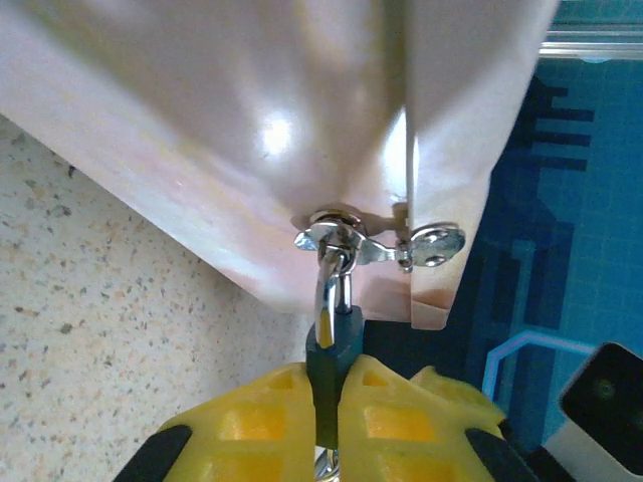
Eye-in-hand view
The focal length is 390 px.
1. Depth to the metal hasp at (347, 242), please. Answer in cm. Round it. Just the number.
9
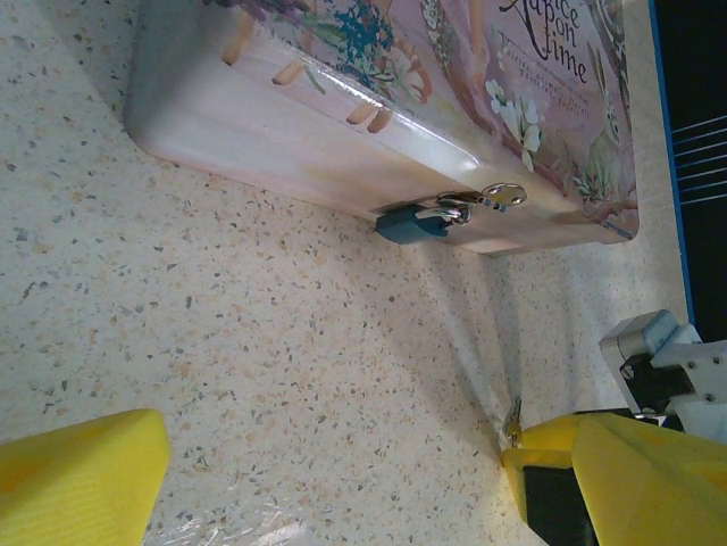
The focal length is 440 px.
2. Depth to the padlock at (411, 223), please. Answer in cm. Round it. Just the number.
19
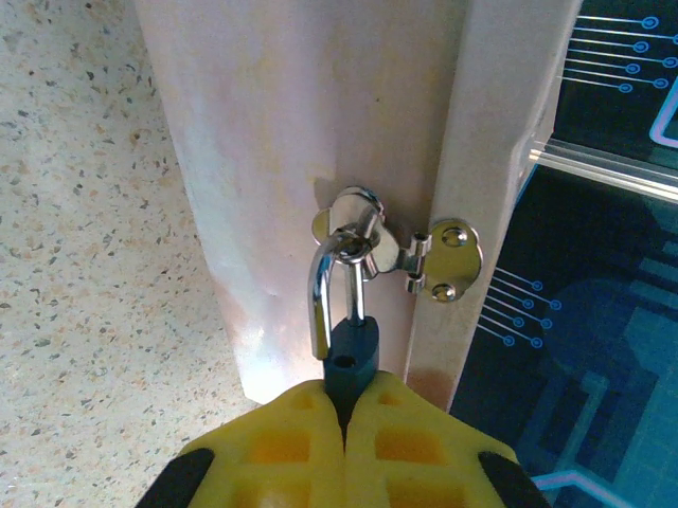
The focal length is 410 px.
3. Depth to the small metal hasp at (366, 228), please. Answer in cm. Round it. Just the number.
9
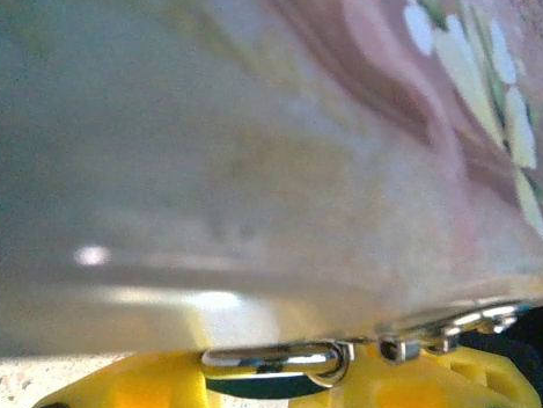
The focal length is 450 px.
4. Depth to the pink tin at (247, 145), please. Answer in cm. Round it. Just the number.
4
